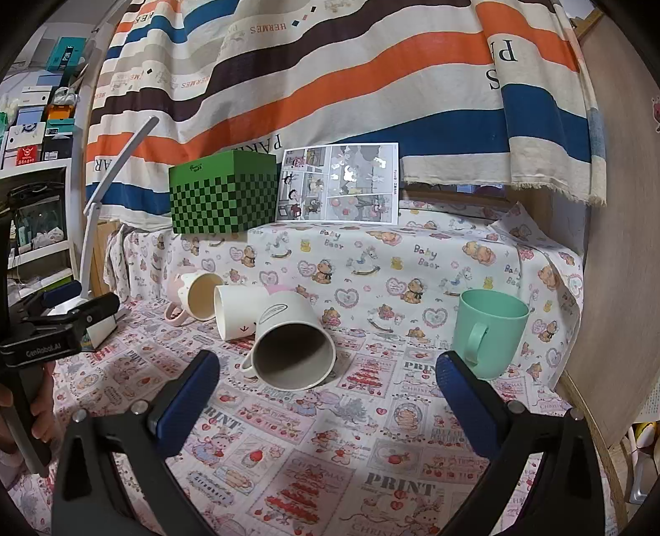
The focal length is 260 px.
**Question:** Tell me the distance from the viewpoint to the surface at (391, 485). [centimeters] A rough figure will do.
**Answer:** About 13 centimeters

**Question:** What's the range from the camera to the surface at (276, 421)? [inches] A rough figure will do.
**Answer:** About 8 inches

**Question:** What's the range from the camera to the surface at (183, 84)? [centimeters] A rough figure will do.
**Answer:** About 43 centimeters

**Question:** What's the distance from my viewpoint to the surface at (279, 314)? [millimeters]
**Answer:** About 251 millimeters

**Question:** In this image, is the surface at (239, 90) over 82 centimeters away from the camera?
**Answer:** No

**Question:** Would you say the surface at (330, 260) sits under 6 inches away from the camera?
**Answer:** No

